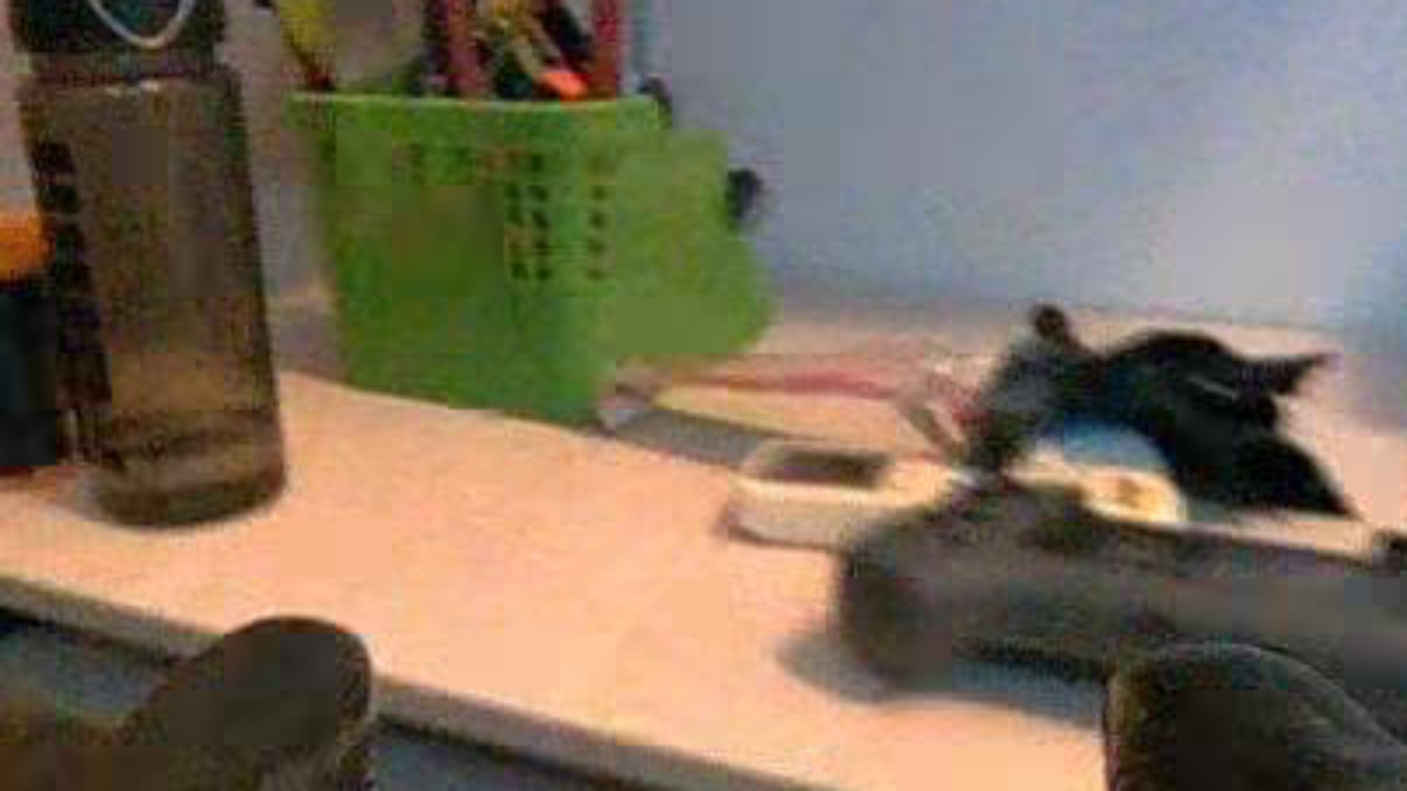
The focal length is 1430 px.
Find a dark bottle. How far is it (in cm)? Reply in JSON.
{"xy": [145, 197], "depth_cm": 46.7}
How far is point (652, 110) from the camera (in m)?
0.564
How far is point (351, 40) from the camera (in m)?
0.593
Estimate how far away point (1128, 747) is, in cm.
9.8
